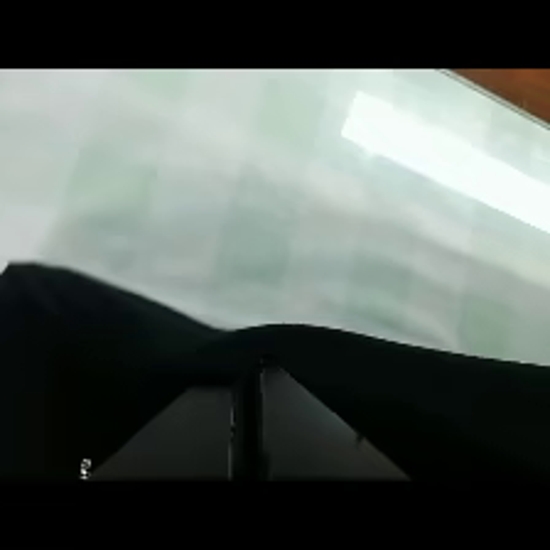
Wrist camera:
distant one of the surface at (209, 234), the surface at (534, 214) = the surface at (534, 214)
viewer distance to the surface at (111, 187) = 0.28 m
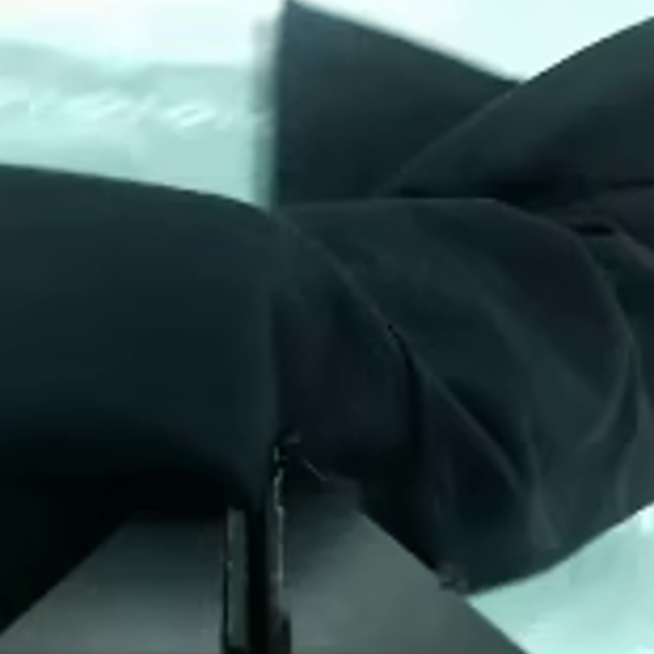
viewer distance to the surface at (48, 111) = 0.32 m
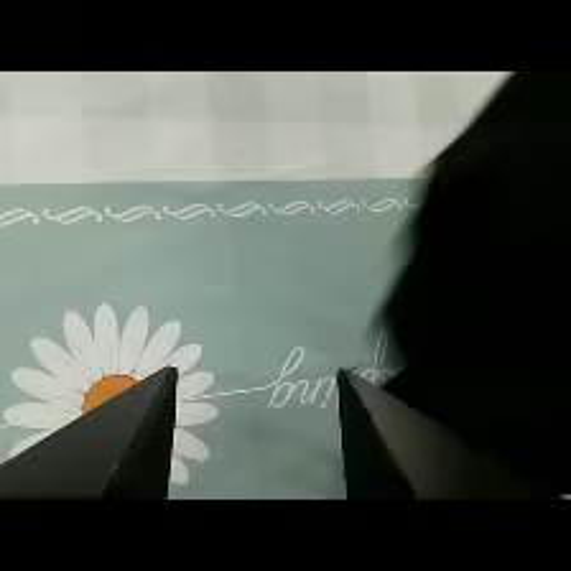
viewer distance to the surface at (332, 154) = 0.42 m
